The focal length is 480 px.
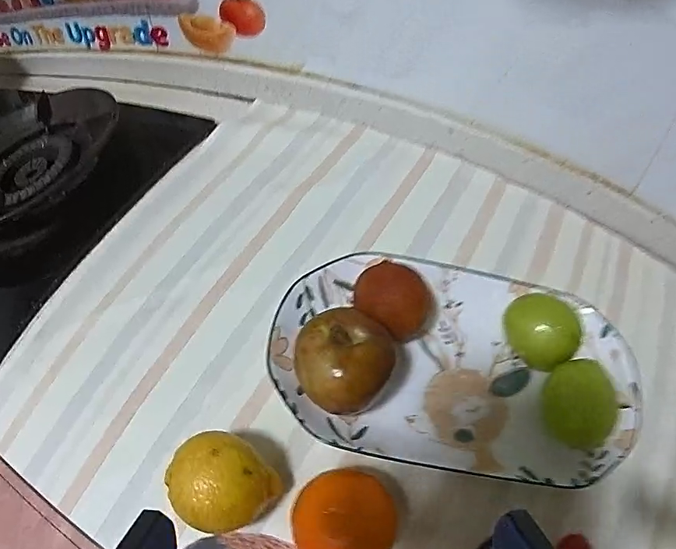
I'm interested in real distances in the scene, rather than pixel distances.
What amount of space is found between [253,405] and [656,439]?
1.049 ft

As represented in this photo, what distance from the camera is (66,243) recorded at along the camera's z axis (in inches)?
16.40

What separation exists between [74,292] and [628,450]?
0.467 m

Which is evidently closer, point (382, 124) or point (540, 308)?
point (540, 308)

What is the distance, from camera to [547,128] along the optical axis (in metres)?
0.417

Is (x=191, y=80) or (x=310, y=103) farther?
(x=191, y=80)

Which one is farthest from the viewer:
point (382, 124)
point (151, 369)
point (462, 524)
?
point (382, 124)

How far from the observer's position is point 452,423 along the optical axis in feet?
1.011

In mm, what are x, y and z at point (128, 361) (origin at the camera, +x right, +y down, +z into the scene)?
(-163, 62, 344)

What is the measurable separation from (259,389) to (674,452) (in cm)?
33.7

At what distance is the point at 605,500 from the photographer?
0.915 ft

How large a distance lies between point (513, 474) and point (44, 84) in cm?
85.9

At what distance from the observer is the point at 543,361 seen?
1.006 ft

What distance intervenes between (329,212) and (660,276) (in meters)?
0.335

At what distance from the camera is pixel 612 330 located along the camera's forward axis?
13.07 inches

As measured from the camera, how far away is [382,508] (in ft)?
0.800

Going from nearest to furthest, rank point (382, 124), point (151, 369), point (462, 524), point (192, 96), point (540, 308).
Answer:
1. point (462, 524)
2. point (540, 308)
3. point (151, 369)
4. point (382, 124)
5. point (192, 96)

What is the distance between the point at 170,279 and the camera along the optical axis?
390 millimetres

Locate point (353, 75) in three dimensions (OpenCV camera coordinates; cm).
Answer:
(1.6, -21.7, 48.7)

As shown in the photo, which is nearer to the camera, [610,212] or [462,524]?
[462,524]

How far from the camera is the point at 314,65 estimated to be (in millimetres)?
498

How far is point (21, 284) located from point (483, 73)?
1.559 feet

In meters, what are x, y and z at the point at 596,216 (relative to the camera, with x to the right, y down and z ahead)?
(0.261, -0.071, 0.439)
